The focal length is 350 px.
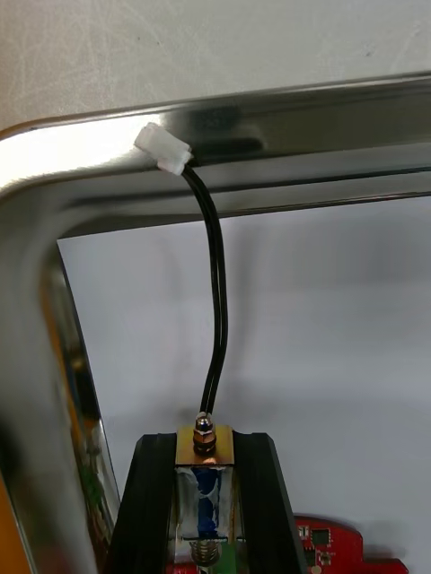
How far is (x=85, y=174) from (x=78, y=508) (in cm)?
10.2

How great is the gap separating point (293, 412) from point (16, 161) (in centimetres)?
10.2

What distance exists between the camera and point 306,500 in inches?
4.76

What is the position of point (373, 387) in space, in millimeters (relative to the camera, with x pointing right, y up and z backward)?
(52, -35, -111)

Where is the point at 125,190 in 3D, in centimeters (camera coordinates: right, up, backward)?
(-1.8, 1.9, -7.7)

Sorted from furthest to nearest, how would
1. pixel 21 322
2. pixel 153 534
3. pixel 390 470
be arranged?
pixel 390 470, pixel 21 322, pixel 153 534

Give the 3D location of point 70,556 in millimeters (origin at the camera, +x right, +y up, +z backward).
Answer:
(-41, -84, -106)

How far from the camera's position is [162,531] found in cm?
6.9

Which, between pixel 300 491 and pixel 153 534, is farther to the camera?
pixel 300 491

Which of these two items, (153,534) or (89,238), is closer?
(153,534)

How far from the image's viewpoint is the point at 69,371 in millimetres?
105

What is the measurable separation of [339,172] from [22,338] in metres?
0.087

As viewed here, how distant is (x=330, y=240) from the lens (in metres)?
0.099

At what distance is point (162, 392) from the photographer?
0.111 m

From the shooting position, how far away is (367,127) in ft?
0.211

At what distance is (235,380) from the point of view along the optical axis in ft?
0.360

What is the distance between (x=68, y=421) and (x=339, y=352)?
0.085 metres

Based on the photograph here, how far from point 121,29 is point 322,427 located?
0.129 m

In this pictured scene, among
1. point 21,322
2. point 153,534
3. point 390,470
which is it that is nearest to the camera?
point 153,534

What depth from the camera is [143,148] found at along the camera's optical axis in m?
0.065

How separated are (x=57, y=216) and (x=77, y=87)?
0.116 ft

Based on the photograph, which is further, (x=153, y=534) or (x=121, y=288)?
(x=121, y=288)

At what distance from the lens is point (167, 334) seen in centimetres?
10.6
